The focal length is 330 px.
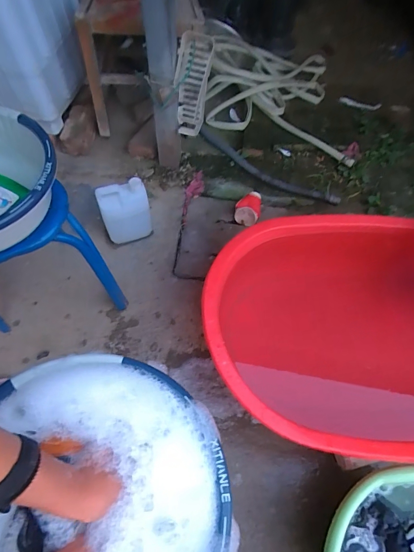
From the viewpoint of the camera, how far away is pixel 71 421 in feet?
1.364

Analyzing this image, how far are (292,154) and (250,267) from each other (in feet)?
2.093

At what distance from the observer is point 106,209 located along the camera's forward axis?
1.064 meters

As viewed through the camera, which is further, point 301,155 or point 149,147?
point 301,155

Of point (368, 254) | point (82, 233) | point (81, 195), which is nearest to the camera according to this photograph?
point (82, 233)

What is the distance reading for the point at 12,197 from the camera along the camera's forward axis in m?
0.700

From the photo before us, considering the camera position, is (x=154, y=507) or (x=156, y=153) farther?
(x=156, y=153)

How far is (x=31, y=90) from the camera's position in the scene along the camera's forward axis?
3.835 ft

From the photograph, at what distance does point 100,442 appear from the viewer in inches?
16.15

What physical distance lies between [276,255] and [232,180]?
46.5 cm

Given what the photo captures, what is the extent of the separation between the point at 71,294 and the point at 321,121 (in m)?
1.359

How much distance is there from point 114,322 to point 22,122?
0.593 m

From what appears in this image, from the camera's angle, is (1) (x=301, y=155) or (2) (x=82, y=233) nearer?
(2) (x=82, y=233)

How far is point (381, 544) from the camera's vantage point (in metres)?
0.703

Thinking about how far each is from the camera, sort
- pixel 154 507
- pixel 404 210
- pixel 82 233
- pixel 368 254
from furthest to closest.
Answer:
pixel 404 210 > pixel 368 254 > pixel 82 233 > pixel 154 507

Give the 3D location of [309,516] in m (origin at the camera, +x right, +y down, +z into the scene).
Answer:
(0.268, 0.629, 0.861)

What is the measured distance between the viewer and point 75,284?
3.578 ft

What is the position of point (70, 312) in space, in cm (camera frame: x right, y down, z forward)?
(-43.7, 11.7, 105.9)

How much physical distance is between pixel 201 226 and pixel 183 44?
577mm

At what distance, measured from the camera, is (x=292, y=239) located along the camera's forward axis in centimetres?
101.7

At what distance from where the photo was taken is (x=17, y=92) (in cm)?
119.3

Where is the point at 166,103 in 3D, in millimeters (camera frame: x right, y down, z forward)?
(-135, -571, 1089)

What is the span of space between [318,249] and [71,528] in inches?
35.55
